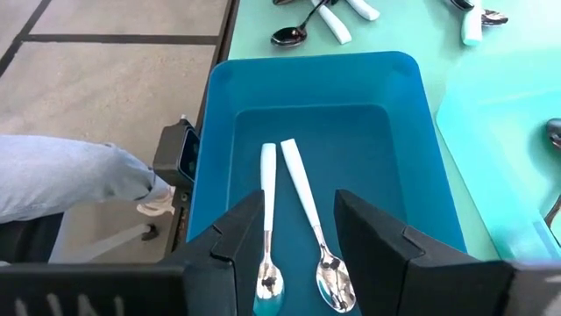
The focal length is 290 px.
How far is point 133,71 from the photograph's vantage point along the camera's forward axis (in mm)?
1602

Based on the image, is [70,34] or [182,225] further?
[70,34]

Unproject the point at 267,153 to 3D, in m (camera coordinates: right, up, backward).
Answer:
(-0.011, 0.005, -0.284)

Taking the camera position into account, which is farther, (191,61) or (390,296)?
(191,61)

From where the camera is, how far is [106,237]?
1.229m

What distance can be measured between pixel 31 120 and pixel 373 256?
201.0cm

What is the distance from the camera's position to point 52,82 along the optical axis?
1639 millimetres

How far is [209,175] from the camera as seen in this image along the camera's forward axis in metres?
0.243

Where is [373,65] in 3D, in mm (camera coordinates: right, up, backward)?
(88, 86, -264)

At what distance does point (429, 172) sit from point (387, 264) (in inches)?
7.15

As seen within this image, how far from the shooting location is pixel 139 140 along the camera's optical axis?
138.4cm

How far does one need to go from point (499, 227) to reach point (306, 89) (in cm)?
20.7

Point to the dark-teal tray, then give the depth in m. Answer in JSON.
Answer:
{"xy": [219, 132], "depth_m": 0.270}

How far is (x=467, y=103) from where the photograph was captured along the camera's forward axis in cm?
23.5

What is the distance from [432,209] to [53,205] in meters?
0.752

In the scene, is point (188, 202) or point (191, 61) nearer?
point (188, 202)

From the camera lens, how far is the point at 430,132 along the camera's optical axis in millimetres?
220

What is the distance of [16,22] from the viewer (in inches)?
76.60
